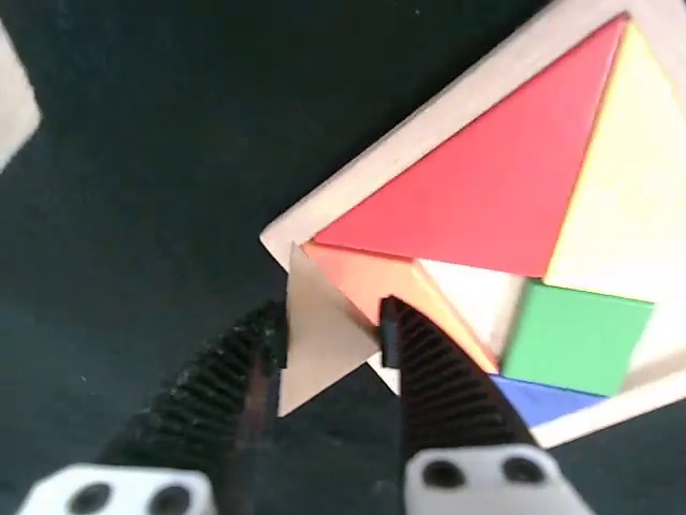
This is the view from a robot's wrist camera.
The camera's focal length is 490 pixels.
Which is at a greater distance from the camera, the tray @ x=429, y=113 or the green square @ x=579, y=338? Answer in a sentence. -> Comparing how far the tray @ x=429, y=113 and the green square @ x=579, y=338 are from the camera, the farther is the green square.
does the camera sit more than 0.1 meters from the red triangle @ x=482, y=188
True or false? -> True
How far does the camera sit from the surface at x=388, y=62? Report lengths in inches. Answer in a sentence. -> The surface at x=388, y=62 has a depth from the camera of 5 inches.
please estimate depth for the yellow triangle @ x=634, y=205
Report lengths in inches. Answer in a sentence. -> Looking through the camera, the yellow triangle @ x=634, y=205 is about 5 inches away.
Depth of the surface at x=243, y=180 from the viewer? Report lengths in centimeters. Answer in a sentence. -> The estimated depth of the surface at x=243, y=180 from the camera is 15 centimeters.
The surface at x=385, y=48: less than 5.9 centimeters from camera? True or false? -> False
